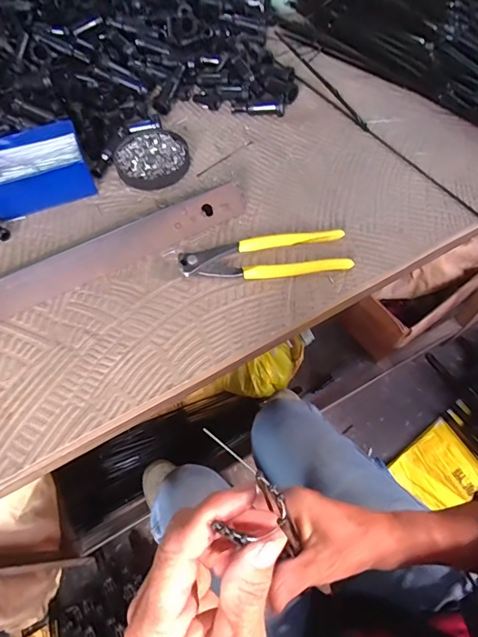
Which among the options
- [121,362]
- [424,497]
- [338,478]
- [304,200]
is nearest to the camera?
[121,362]

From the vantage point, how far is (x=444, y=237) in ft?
1.403

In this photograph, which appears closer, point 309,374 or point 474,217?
point 474,217

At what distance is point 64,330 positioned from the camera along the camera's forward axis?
385 mm

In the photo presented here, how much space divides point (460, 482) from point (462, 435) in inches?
4.94

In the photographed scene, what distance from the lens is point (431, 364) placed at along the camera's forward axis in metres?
1.179

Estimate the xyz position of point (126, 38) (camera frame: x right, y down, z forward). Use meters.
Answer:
(-0.149, -0.370, 0.546)

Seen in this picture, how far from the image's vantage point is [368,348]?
3.860 feet

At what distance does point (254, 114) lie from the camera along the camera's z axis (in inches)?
20.91

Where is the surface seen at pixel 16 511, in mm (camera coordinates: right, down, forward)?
(-323, 281, 600)

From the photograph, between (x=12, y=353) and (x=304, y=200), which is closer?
(x=12, y=353)

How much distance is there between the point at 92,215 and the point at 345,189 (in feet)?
0.922

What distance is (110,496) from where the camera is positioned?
3.394 ft

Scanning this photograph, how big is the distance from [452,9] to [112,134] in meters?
0.457

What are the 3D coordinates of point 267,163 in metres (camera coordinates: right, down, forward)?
(0.034, -0.184, 0.487)

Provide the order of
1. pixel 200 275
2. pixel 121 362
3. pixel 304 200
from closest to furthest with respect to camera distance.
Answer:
pixel 121 362 < pixel 200 275 < pixel 304 200

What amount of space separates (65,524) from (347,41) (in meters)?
1.038

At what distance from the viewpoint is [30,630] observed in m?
0.911

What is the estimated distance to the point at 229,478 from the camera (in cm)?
103.2

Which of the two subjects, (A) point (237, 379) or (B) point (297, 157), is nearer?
(B) point (297, 157)

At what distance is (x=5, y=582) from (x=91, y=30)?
825 mm

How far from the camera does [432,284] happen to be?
110.7 cm

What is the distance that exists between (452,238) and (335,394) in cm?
67.9
